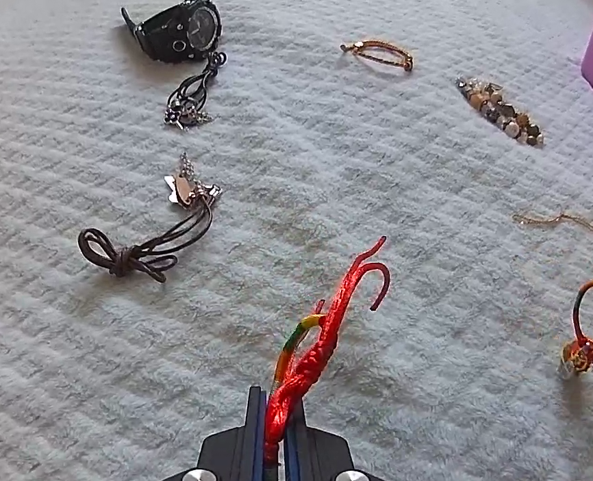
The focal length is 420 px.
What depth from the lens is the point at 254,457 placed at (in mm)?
83

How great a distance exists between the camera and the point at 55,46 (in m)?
0.332

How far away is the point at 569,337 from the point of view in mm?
181

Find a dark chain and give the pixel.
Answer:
(192, 100)

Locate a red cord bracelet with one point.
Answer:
[322,336]

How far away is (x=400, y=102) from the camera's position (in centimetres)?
28.2

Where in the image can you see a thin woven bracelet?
[377,52]

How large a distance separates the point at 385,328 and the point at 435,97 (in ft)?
0.649

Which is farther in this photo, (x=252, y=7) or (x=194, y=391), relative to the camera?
(x=252, y=7)

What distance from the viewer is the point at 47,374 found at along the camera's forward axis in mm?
152

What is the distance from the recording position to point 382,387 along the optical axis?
6.38 inches

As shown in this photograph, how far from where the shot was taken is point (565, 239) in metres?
0.221

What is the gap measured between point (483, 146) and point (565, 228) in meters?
0.077

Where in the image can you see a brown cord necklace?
(154, 245)

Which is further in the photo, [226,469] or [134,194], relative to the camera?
[134,194]

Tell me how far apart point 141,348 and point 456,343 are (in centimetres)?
13.9

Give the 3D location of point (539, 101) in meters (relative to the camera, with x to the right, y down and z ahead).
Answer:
(0.221, -0.133, 0.323)

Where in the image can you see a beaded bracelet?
(500, 113)

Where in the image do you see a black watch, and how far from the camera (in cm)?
[182,28], 29.1 cm

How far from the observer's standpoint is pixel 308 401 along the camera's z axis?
15.7cm

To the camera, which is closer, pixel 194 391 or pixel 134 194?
pixel 194 391

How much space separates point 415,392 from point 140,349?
4.63 inches

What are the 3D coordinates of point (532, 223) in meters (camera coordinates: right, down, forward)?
(0.143, -0.014, 0.227)
